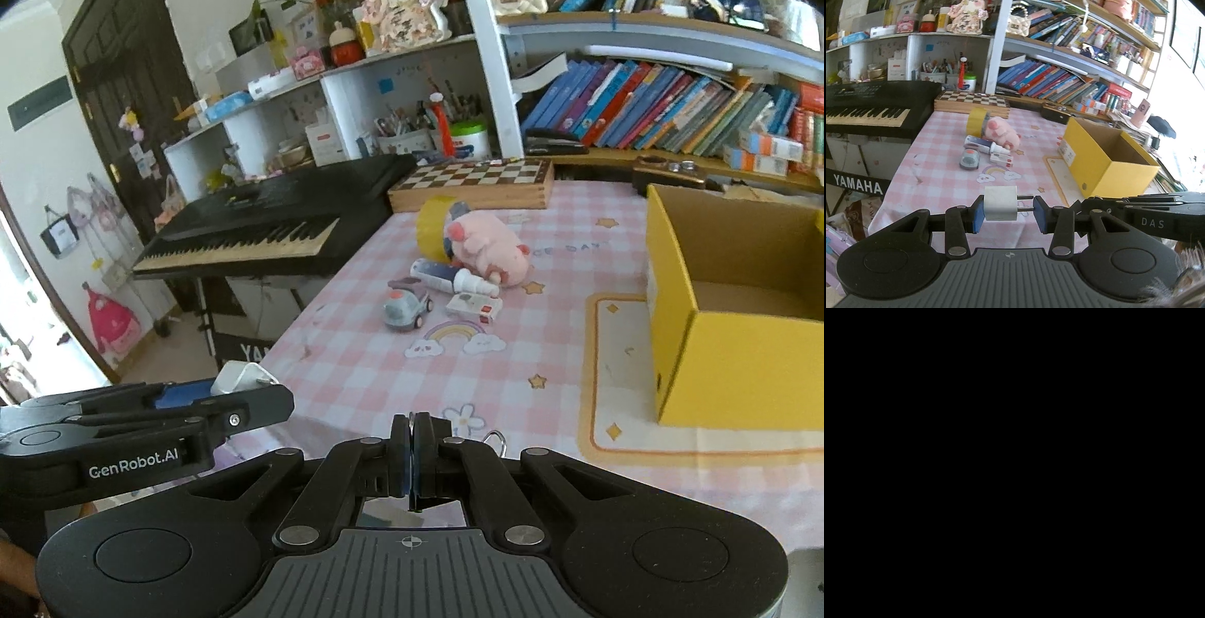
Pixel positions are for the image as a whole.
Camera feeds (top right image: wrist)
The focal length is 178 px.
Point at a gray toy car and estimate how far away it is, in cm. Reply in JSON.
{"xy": [969, 161], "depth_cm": 37.8}
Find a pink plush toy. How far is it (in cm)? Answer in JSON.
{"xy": [1001, 134], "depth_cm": 45.2}
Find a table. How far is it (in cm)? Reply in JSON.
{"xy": [939, 170], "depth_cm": 37.0}
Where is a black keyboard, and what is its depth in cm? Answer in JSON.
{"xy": [873, 106], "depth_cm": 51.6}
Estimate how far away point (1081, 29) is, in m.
0.577
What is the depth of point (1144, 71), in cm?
75.6
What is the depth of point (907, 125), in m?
0.479
